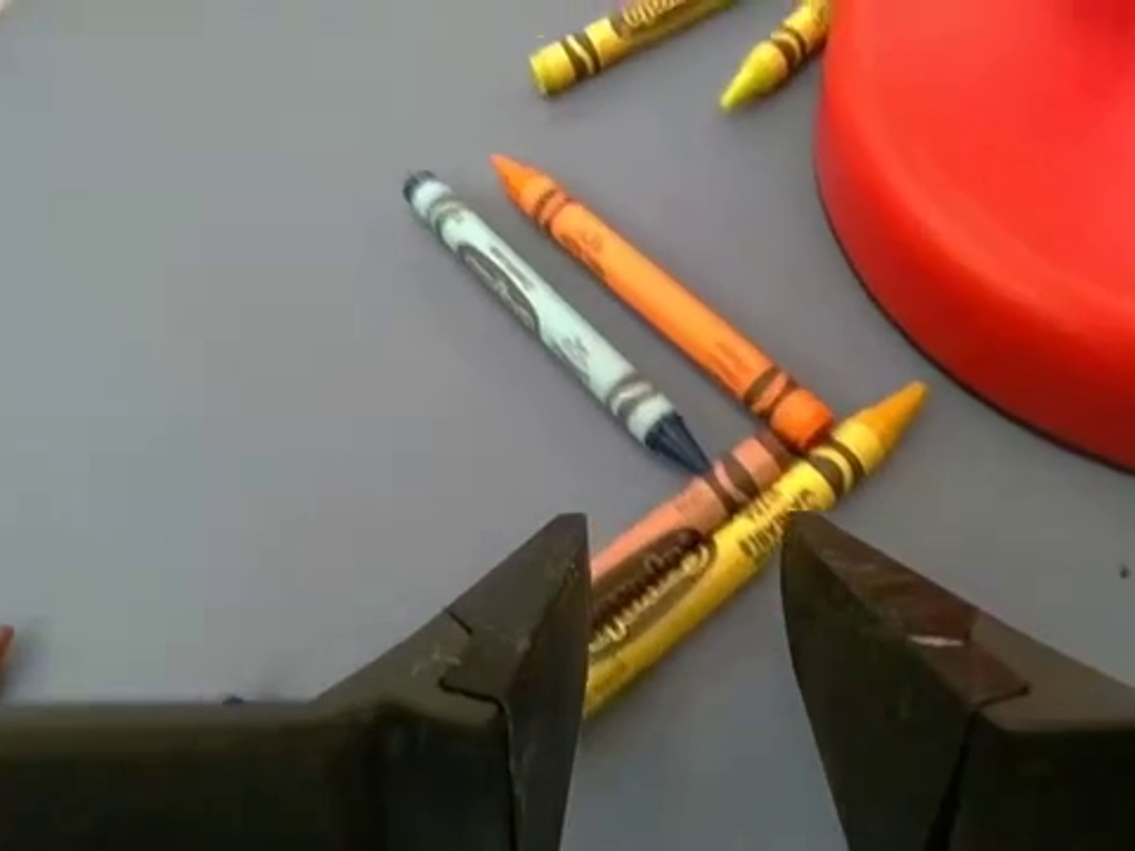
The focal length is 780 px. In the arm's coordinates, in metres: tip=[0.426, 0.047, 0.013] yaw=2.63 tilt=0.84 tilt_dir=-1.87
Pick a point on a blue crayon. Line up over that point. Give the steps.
Blue crayon: pixel (537, 308)
Where the gripper would land: (702, 577)
Gap right in the picture ~ -0.028 m
Gap up in the picture ~ 0.052 m
Picture right, in the arm's axes = (cos(yaw), sin(yaw)) = (cos(2.63), sin(2.63)) = (-0.872, 0.490)
Picture up, in the arm's axes = (-sin(yaw), cos(yaw)) = (-0.490, -0.872)
Move = gap right * picture right + gap up * picture up = -0.028 * (-0.872, 0.490) + 0.052 * (-0.490, -0.872) = (-0.001, -0.059) m
Goal = tip + move = (0.426, 0.047) + (-0.001, -0.059) = (0.425, -0.012) m
Length of the move = sqrt((-0.001)**2 + (-0.059)**2) = 0.059 m
Lined up before the move (within 0.02 m)? 0.059 >= 0.02, so no
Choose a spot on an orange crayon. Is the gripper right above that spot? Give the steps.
Orange crayon: pixel (656, 299)
Where the gripper would land: (702, 577)
Gap right in the picture ~ -0.006 m
Gap up in the picture ~ 0.052 m
Picture right, in the arm's axes = (cos(yaw), sin(yaw)) = (cos(2.63), sin(2.63)) = (-0.872, 0.490)
Picture up, in the arm's axes = (-sin(yaw), cos(yaw)) = (-0.490, -0.872)
Move = gap right * picture right + gap up * picture up = -0.006 * (-0.872, 0.490) + 0.052 * (-0.490, -0.872) = (-0.020, -0.048) m
Goal = tip + move = (0.426, 0.047) + (-0.020, -0.048) = (0.406, -0.001) m
Length of the move = sqrt((-0.020)**2 + (-0.048)**2) = 0.052 m
Lined up (within 0.02 m)? 0.052 >= 0.02, so no
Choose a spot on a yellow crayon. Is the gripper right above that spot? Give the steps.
Yellow crayon: pixel (812, 473)
Where the gripper would land: (702, 577)
Gap right in the picture ~ 0.018 m
Gap up in the picture ~ 0.016 m
Picture right, in the arm's axes = (cos(yaw), sin(yaw)) = (cos(2.63), sin(2.63)) = (-0.872, 0.490)
Picture up, in the arm's axes = (-sin(yaw), cos(yaw)) = (-0.490, -0.872)
Move = gap right * picture right + gap up * picture up = 0.018 * (-0.872, 0.490) + 0.016 * (-0.490, -0.872) = (-0.024, -0.005) m
Goal = tip + move = (0.426, 0.047) + (-0.024, -0.005) = (0.402, 0.042) m
Length of the move = sqrt((-0.024)**2 + (-0.005)**2) = 0.025 m
Lined up (within 0.02 m)? 0.025 >= 0.02, so no
